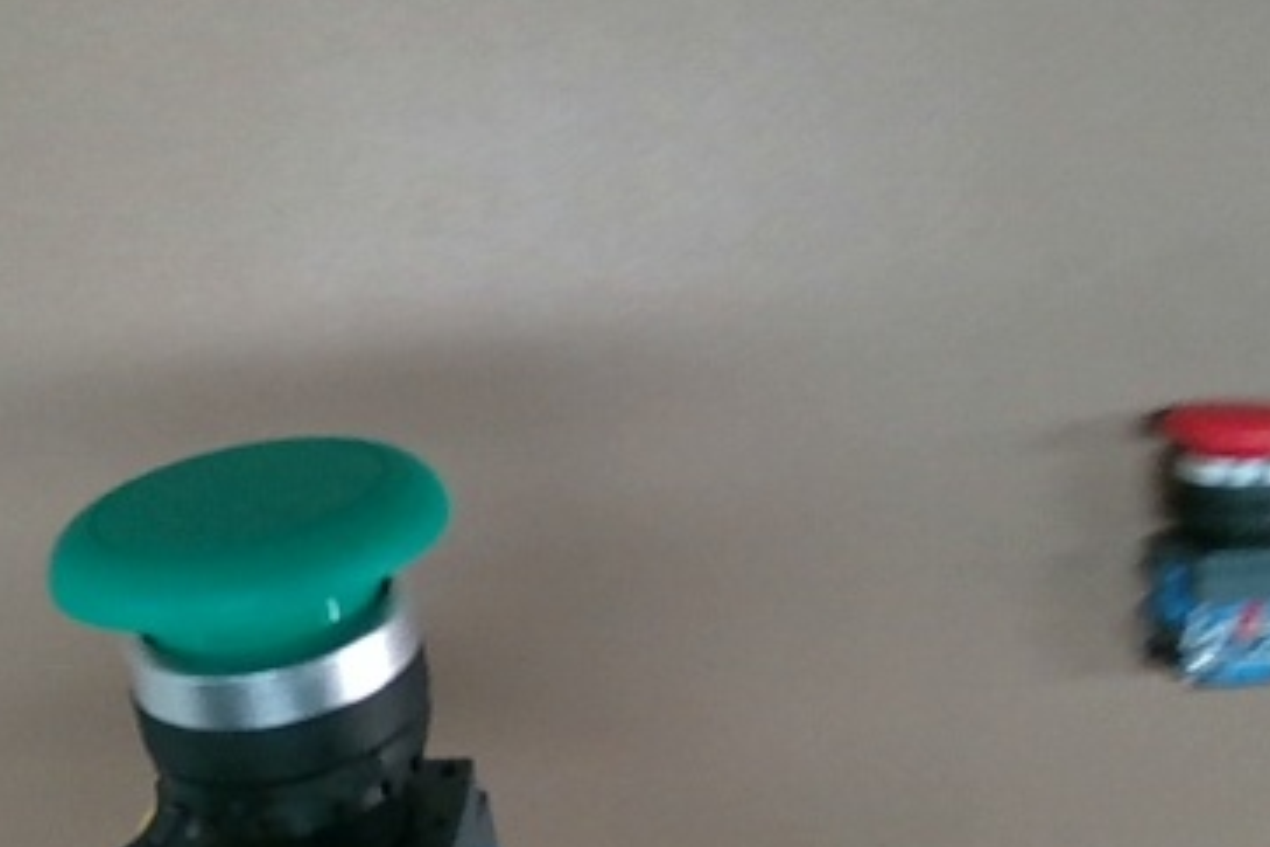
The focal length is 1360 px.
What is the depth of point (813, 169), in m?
0.382
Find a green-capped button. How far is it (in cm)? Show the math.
Position in the image: (246, 554)
Edges: (58, 602), (447, 512)
Span in pixels = sqrt((447 - 58)**2 + (602 - 512)**2) = 399 px
Physical span ~ 3.9 cm
Distance from the camera = focal length * physical span / span in pixels = 1360 * 3.9 / 399 = 13.3 cm
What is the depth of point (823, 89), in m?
0.378
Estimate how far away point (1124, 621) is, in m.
0.409
